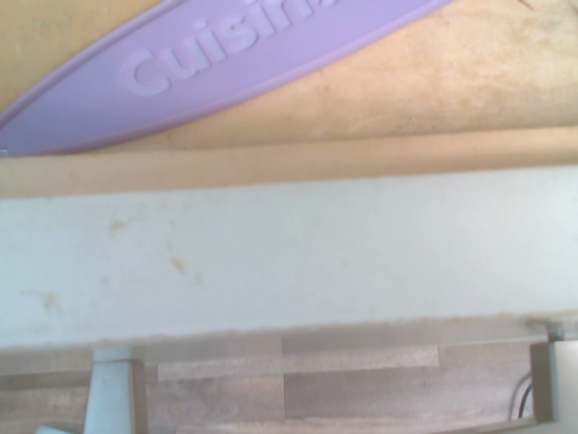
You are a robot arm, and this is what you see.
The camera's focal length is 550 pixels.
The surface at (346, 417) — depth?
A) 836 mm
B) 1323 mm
A)
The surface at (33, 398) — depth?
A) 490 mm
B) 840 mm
B)
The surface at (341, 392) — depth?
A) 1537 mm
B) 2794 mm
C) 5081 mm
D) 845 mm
D)
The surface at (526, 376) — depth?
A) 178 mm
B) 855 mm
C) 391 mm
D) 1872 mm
B)
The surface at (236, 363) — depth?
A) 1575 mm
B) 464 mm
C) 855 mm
C)
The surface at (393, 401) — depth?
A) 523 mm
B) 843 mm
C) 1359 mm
B)
